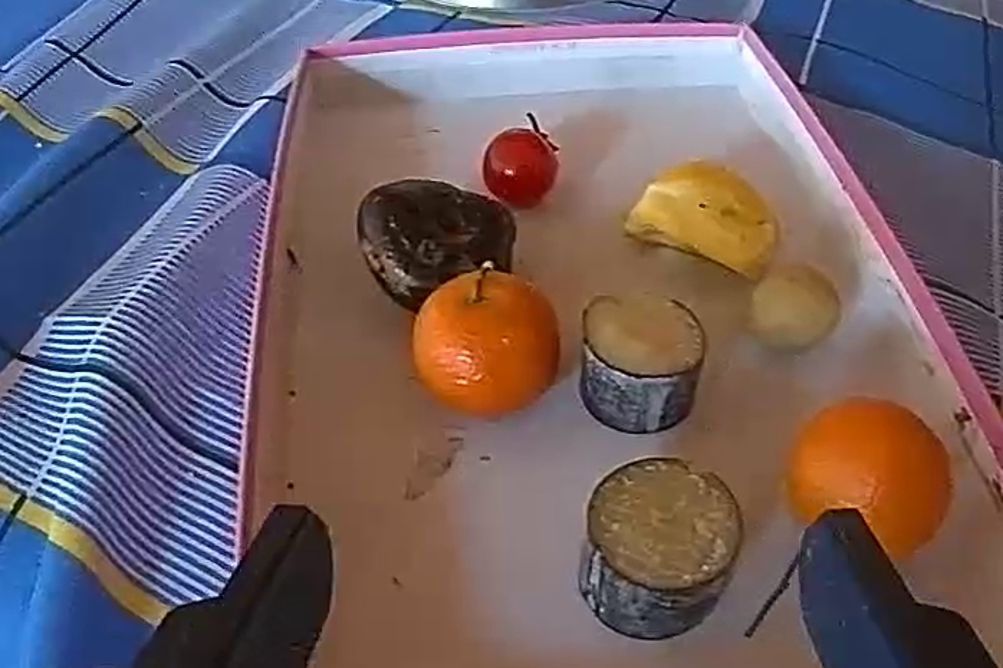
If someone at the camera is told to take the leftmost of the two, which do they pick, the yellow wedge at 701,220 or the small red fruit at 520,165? the small red fruit
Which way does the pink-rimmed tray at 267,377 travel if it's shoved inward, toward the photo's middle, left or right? right
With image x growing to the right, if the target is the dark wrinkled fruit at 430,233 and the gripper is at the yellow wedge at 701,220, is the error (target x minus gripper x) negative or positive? negative
